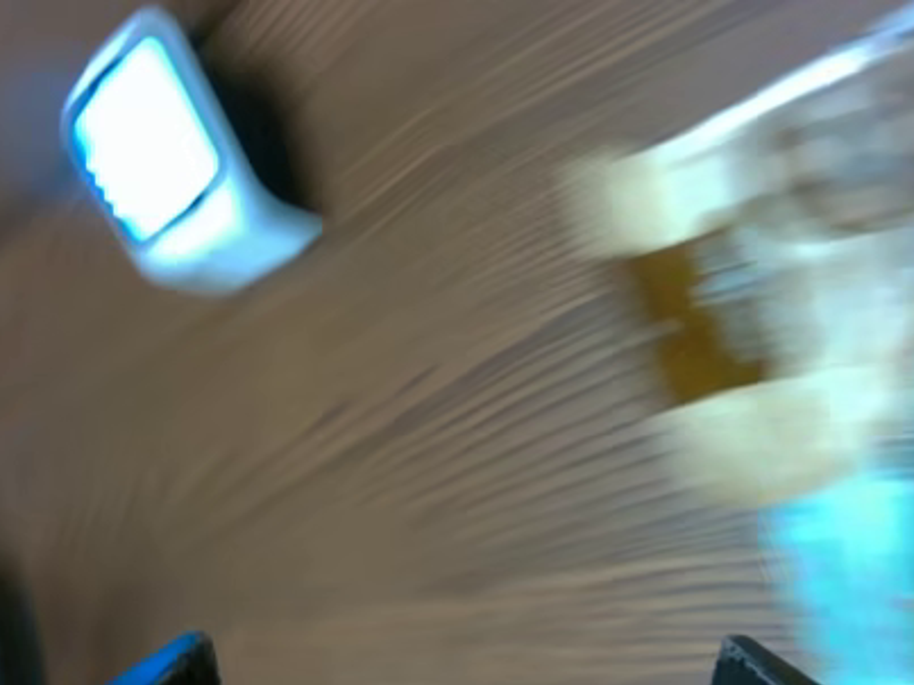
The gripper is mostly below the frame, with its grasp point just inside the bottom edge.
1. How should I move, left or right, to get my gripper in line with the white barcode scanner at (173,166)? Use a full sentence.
Measured against the claw, the white barcode scanner at (173,166) lies left.
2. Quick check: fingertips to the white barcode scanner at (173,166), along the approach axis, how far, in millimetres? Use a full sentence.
The axial distance from the jaws to the white barcode scanner at (173,166) is 335 mm.
